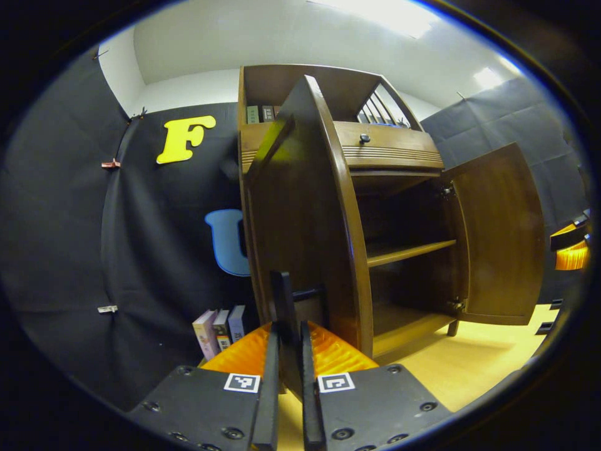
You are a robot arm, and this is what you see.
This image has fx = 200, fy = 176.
Please tell me the depth of pixel column 365, row 145 as seen from the camera.
a. 436 mm
b. 230 mm

a.

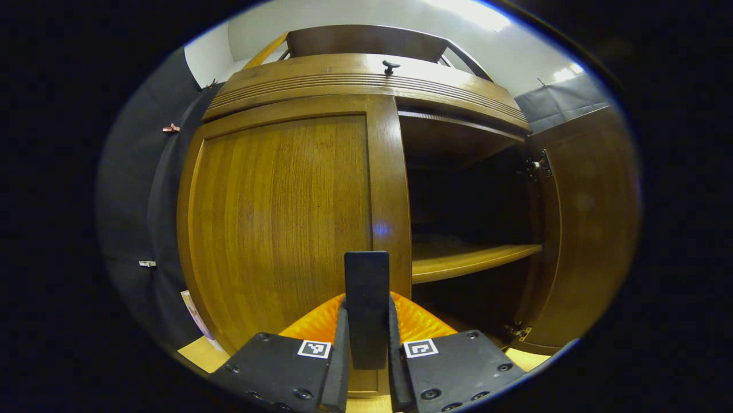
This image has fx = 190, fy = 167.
Please tell me the depth of pixel column 244, row 112 as seen from the camera.
a. 159 mm
b. 97 mm

a.

